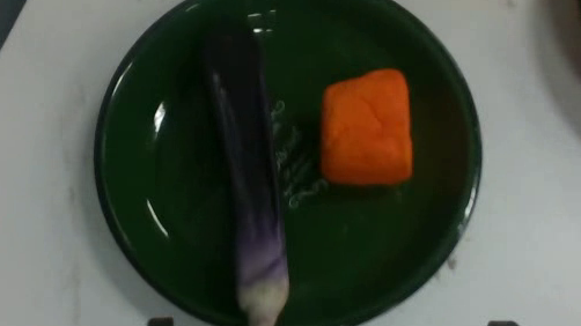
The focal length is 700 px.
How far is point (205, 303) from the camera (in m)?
0.381
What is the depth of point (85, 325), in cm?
41.8
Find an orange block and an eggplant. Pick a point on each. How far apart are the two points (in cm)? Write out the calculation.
Orange block: pixel (366, 127), depth ≈ 37.9 cm
Eggplant: pixel (248, 185), depth ≈ 38.3 cm
Offset across the image ≈ 7.1 cm
Depth offset = 38.3 - 37.9 = 0.4 cm
Straight-line distance = sqrt(offset across the image^2 + depth offset^2) = sqrt(7.1^2 + 0.4^2) = 7.1 cm
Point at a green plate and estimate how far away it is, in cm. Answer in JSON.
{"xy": [176, 132], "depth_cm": 43.5}
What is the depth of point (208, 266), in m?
0.404
